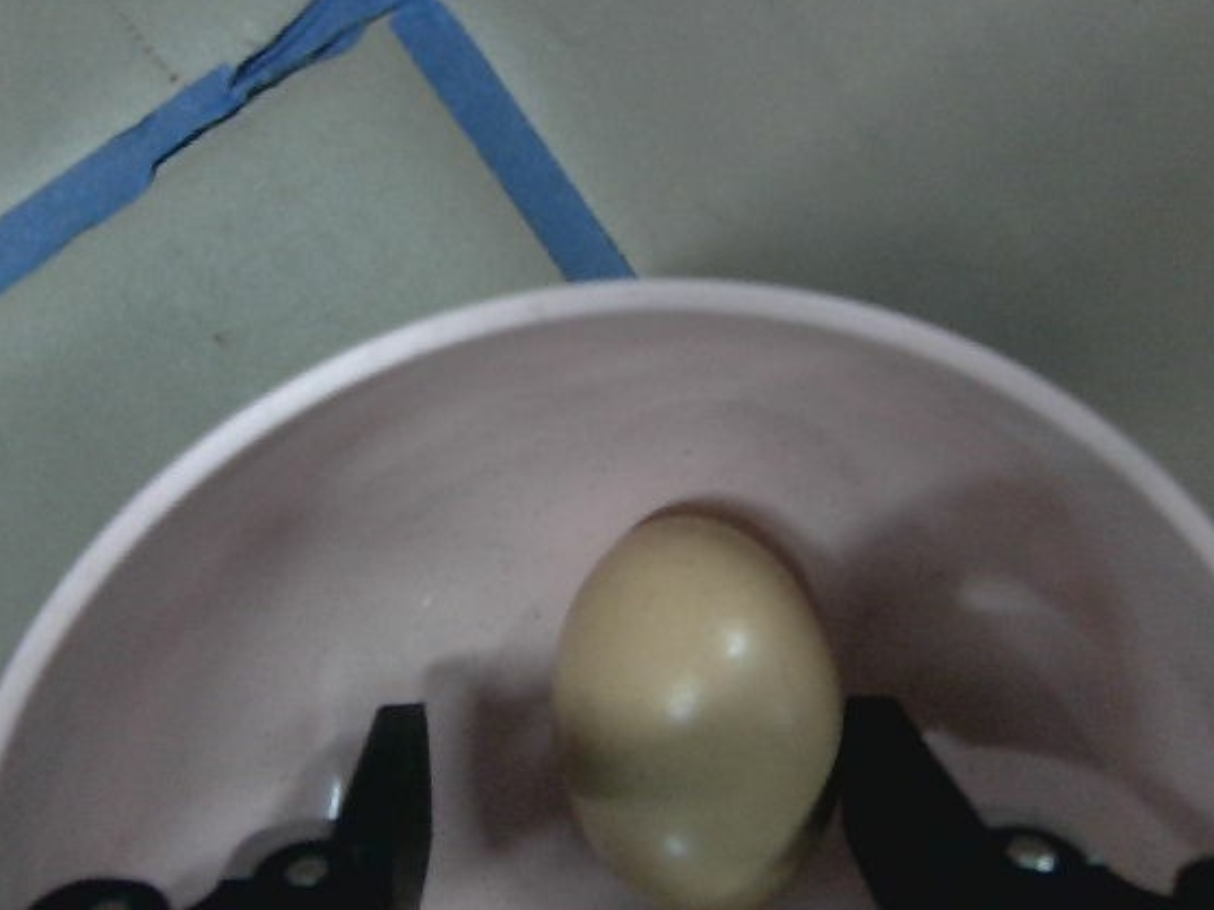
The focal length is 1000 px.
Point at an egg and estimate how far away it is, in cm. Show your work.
Location: (694, 672)
Endpoints: (553, 711), (840, 711)
Apparent size = 840 − 553 = 287 px
Physical size ≈ 4.1 cm
Depth = focal length × physical size / apparent size = 1000 × 4.1 / 287 = 14.3 cm
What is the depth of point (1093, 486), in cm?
14.1
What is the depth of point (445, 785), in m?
0.13
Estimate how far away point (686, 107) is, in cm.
16.3
